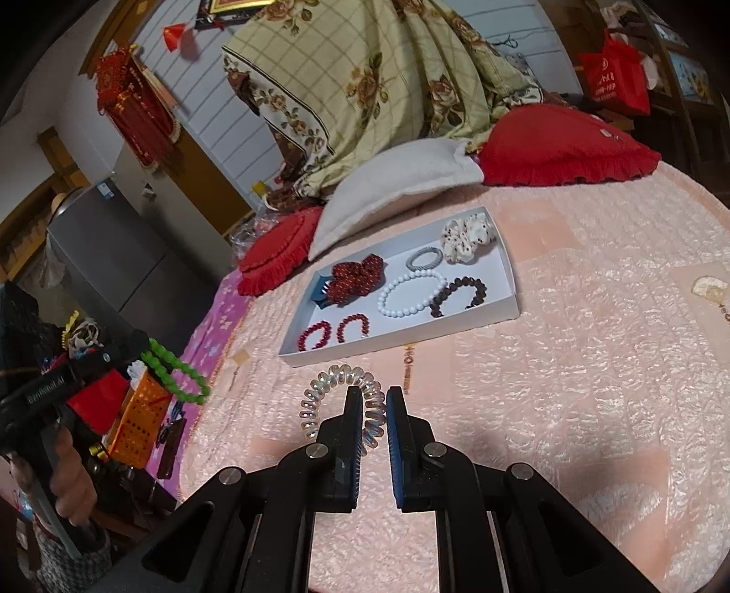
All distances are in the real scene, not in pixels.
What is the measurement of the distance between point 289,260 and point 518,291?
52.1 centimetres

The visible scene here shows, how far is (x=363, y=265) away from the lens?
17.53 inches

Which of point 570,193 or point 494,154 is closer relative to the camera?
point 570,193

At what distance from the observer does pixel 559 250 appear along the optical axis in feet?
0.921

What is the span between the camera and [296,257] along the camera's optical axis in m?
0.646

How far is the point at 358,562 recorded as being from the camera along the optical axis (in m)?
0.181

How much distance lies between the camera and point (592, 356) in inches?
7.47

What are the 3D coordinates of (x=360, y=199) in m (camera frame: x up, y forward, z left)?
(0.258, 0.543, 0.015)

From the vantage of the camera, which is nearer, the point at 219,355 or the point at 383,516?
the point at 383,516

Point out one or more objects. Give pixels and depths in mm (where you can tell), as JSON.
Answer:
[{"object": "tray", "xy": [507, 260], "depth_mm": 288}, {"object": "orange basket", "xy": [139, 418], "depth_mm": 556}, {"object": "clear spiral hair tie", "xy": [338, 379]}]

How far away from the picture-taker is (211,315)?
89.4 cm

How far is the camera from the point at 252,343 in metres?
0.551

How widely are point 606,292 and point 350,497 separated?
30.1cm

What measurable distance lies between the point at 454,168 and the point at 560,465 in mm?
477

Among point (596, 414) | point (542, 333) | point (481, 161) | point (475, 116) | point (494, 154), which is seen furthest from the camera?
point (475, 116)

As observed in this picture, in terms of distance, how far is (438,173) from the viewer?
447mm

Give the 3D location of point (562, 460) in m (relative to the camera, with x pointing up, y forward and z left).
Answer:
(-0.103, 0.156, -0.147)

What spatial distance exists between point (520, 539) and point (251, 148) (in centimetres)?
154.7
